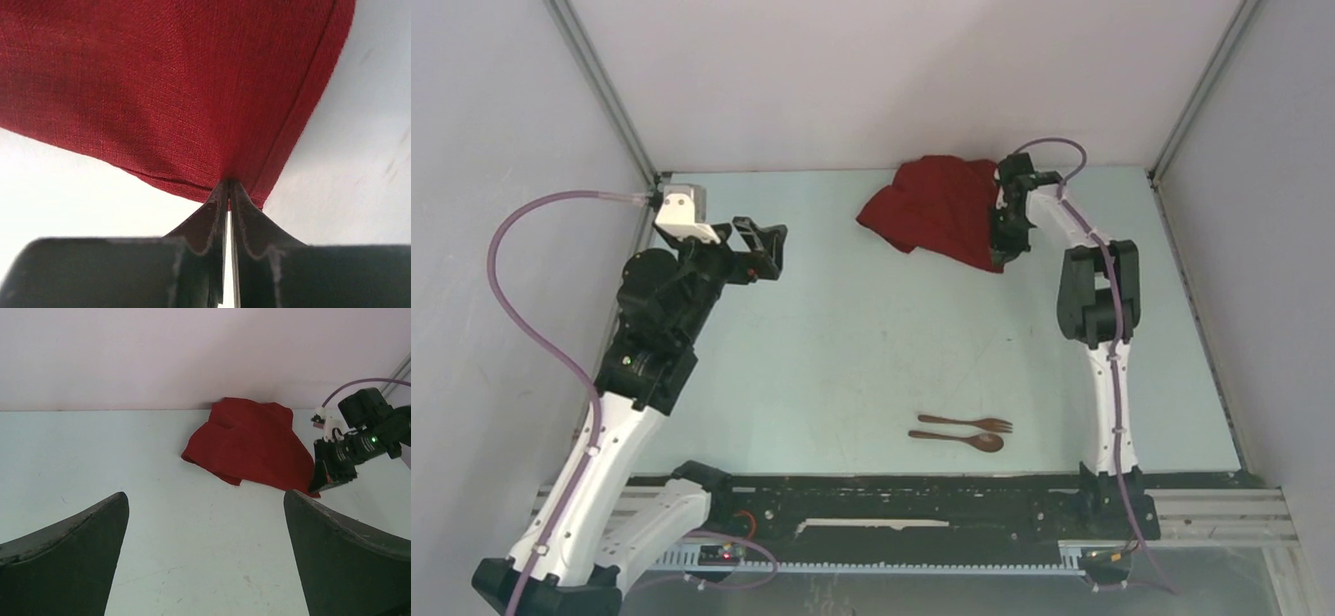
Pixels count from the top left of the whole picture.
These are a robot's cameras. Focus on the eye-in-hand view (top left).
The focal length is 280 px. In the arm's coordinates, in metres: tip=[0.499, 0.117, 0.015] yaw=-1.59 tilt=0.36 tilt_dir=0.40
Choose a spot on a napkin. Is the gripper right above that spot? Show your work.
Napkin: pixel (149, 84)
Where the gripper would land: (229, 183)
Error right in the picture ≈ -0.038 m
Error up in the picture ≈ 0.053 m
Picture right, in the arm's axes = (cos(yaw), sin(yaw)) = (cos(-1.59), sin(-1.59)) = (-0.019, -1.000)
Picture up, in the arm's axes = (-sin(yaw), cos(yaw)) = (1.000, -0.019)
Move = error right × picture right + error up × picture up = -0.038 × (-0.019, -1.000) + 0.053 × (1.000, -0.019) = (0.054, 0.037) m
Target = tip + move = (0.499, 0.117) + (0.054, 0.037) = (0.553, 0.154) m
Distance to move = √(0.054² + 0.037²) = 0.065 m
Lined up (within 0.02 m)? 0.065 ≥ 0.02, so no
